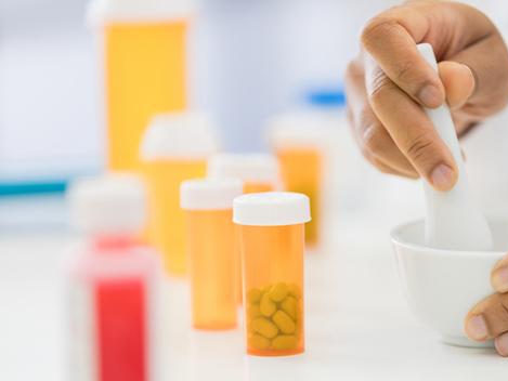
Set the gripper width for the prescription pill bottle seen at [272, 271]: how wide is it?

2.8 cm

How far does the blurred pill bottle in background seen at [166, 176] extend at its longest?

9.1 cm

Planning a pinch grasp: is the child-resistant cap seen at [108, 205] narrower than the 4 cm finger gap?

yes

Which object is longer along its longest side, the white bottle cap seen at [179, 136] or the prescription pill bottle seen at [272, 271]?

the prescription pill bottle

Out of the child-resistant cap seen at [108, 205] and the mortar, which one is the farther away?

the mortar

